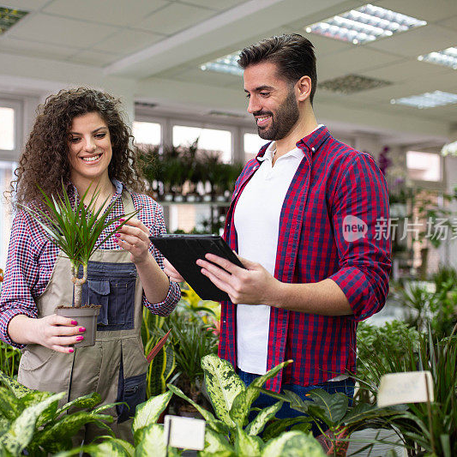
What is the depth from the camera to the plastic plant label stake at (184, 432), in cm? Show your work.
Opposite edges: (163, 434), (204, 434)
Physical span across the view ~ 6.9 cm
Apparent span = 204 - 163 = 41 px
Focal length ~ 530 px
Distance from the camera = focal length * physical span / apparent span = 530 * 6.9 / 41 = 89.2 cm
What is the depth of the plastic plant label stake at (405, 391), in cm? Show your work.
Opposite edges: (377, 391), (433, 385)
Physical span across the view ~ 9.8 cm
Apparent span = sqrt((433 - 377)**2 + (391 - 385)**2) = 56 px
Distance from the camera = focal length * physical span / apparent span = 530 * 9.8 / 56 = 92.8 cm
